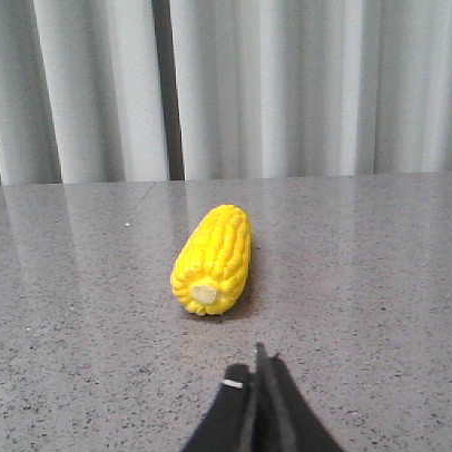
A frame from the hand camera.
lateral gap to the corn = Left by 27 mm.
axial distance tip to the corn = 246 mm.
